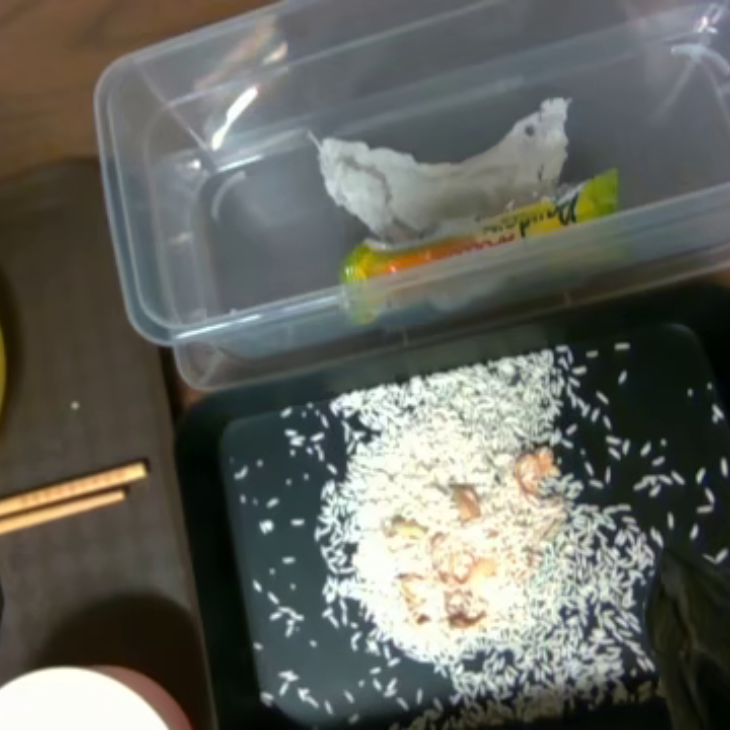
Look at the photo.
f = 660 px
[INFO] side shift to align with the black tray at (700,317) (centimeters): 17.9 to the right
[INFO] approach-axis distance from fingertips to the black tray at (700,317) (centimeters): 21.7
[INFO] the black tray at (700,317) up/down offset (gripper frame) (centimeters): 3.7 down
